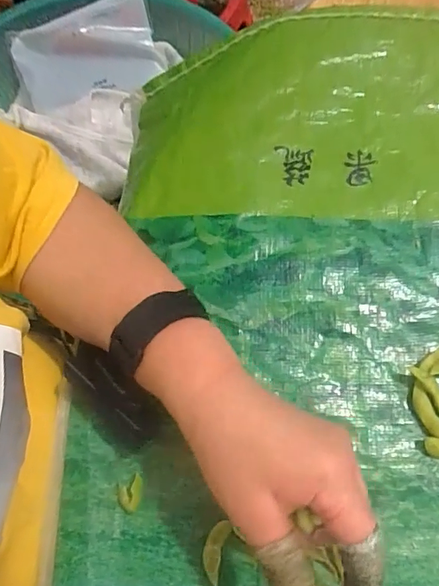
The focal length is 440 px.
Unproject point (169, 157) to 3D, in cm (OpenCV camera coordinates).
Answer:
(-4.1, -10.6, 37.6)

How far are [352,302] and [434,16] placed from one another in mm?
262

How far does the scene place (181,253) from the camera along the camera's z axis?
0.342 meters

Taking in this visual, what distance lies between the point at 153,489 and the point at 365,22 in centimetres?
40.9

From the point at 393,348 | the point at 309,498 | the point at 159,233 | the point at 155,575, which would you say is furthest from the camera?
the point at 159,233

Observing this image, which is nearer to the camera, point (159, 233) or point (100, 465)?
point (100, 465)

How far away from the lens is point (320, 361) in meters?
0.311

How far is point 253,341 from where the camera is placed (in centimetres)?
31.5

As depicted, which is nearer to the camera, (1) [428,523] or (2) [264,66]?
(1) [428,523]

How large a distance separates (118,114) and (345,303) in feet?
1.399

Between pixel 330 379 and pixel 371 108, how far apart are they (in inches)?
8.79

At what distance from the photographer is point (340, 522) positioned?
0.627 ft

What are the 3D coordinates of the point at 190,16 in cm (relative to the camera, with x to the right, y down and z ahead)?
(-3.6, -34.0, 60.7)

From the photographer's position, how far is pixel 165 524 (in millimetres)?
275

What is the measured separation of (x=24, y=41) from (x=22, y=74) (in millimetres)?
37

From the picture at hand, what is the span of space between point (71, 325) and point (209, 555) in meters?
0.173

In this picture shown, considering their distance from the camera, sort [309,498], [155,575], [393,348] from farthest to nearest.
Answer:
1. [393,348]
2. [155,575]
3. [309,498]

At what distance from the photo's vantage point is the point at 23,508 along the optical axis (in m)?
0.265

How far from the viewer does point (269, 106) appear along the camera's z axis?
367 millimetres

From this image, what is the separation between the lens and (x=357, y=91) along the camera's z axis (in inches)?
14.95

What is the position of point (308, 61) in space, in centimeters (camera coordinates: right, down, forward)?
(7.3, -18.3, 38.4)

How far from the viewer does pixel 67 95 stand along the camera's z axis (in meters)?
0.613

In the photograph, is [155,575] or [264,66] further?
[264,66]
